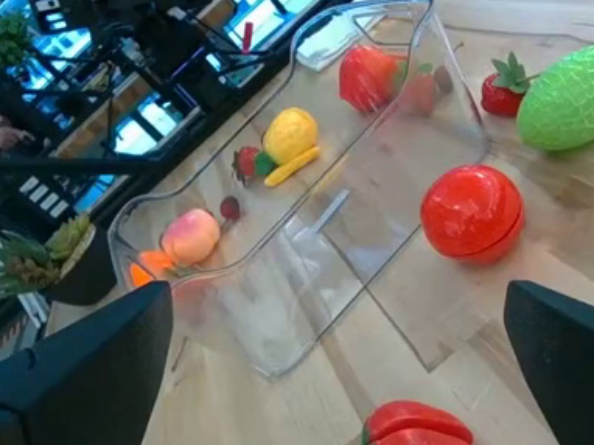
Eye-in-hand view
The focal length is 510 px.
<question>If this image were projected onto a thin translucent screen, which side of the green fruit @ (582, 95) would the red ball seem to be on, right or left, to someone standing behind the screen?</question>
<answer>right</answer>
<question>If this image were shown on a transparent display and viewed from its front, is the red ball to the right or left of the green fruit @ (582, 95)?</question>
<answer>left</answer>
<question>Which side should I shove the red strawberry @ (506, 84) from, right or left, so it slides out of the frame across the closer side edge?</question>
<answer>left</answer>
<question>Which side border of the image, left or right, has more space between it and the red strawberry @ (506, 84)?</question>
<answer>left</answer>
